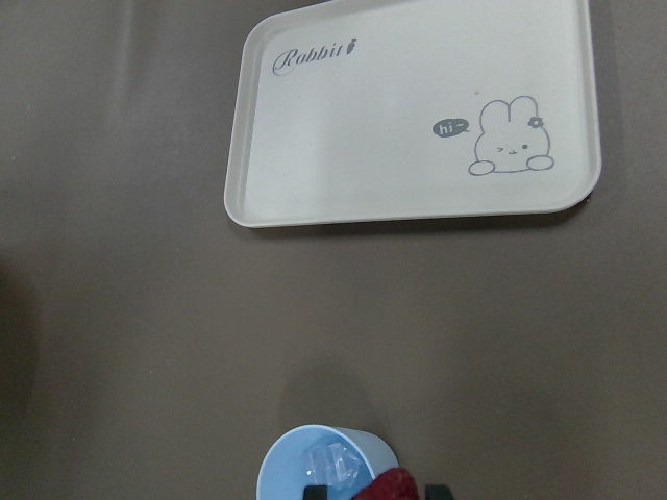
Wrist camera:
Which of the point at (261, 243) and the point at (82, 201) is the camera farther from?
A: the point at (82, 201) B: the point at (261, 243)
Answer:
A
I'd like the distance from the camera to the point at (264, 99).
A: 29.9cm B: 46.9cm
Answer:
B
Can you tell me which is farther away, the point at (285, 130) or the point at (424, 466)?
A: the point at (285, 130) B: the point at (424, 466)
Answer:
A
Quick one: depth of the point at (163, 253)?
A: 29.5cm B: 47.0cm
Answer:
B
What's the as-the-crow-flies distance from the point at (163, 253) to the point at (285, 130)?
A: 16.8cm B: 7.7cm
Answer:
A
